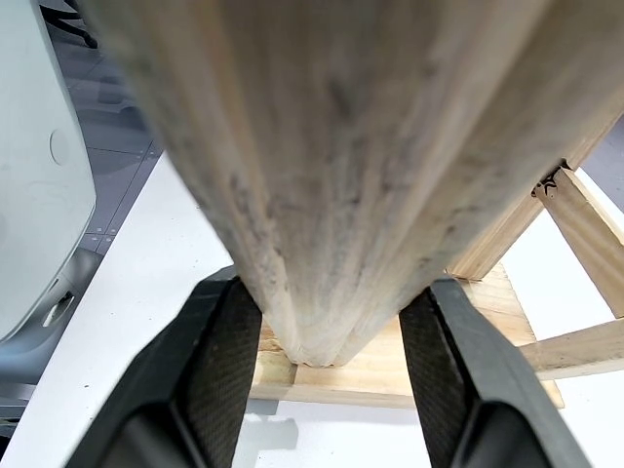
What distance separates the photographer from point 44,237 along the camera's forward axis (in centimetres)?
18.1

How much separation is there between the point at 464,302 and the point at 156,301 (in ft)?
0.77

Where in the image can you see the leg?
[322, 175]

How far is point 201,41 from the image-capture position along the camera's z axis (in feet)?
0.10

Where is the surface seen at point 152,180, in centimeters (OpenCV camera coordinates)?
(-18.1, -7.4, 32.4)

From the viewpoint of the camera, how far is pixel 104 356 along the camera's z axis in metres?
0.21

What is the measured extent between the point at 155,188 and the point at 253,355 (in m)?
0.30

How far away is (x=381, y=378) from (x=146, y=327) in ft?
0.57

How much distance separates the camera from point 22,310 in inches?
6.80

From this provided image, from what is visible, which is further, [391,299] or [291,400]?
[291,400]

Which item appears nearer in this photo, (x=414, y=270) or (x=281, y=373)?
(x=414, y=270)

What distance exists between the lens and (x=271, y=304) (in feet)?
0.26

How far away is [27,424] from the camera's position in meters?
0.17

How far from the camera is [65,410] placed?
0.597 ft

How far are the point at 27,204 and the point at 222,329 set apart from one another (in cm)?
17.7

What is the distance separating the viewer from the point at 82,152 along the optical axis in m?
0.22

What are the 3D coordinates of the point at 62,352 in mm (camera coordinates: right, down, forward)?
(-176, 72, 204)

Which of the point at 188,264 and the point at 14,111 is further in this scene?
the point at 188,264
